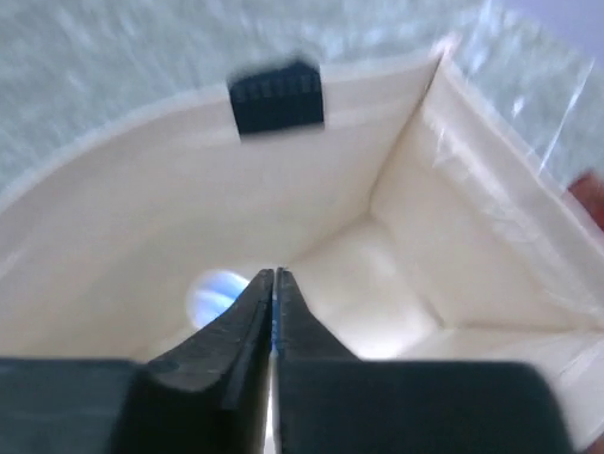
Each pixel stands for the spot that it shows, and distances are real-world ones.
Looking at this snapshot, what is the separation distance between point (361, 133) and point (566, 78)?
354mm

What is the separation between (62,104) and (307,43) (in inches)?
9.96

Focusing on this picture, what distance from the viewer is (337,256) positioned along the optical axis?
1.397 ft

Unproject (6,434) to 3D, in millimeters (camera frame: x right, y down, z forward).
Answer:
(-20, 14, 30)

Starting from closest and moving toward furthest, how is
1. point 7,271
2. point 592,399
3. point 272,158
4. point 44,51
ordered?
point 592,399
point 7,271
point 272,158
point 44,51

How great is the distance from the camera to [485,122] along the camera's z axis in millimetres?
189

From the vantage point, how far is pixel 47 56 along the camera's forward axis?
0.47 m

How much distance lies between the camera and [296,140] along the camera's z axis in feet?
0.72

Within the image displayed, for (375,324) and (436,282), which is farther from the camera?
(375,324)

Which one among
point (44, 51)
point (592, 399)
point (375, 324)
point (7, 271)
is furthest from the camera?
point (44, 51)

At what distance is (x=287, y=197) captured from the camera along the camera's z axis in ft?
0.94

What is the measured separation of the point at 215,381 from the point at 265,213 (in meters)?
0.24

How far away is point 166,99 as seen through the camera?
1.509 ft

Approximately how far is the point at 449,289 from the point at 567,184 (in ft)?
0.64

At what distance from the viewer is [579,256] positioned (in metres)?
0.18

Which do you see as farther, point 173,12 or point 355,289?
point 173,12

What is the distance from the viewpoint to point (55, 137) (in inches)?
17.72

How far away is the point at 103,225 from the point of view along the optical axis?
0.728 ft

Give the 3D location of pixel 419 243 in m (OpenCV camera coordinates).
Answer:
(0.088, 0.012, 0.354)

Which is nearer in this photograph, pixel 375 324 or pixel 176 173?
pixel 176 173

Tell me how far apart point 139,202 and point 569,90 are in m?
0.44

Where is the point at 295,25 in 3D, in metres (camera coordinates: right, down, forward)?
(-0.007, -0.207, 0.479)

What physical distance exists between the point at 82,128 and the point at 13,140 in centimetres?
6.9
